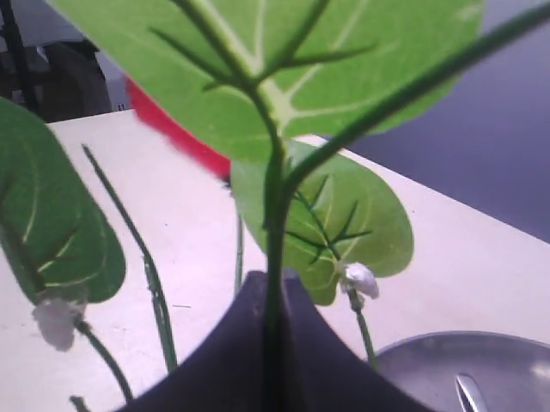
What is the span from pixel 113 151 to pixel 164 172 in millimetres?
108

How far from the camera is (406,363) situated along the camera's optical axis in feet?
0.944

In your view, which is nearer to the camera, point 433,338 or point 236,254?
point 433,338

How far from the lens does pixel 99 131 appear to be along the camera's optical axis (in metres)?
0.671

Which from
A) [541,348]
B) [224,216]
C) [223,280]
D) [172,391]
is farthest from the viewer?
[224,216]

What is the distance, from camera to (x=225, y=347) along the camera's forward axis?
78 millimetres

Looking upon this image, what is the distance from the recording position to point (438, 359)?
0.290 m

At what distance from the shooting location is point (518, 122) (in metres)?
0.750

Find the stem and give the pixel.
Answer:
[275,258]

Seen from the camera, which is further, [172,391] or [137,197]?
[137,197]

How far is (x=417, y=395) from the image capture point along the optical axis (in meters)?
0.269

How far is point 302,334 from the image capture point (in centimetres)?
8.3

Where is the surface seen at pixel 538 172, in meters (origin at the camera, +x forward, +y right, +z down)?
(0.736, 0.455, -0.028)

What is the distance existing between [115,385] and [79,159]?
386 mm

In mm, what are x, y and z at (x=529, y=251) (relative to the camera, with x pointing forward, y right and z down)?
(401, 240, 59)

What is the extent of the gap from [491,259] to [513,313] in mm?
68

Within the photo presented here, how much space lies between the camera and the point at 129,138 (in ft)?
2.121

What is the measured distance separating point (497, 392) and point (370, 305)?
0.330 ft
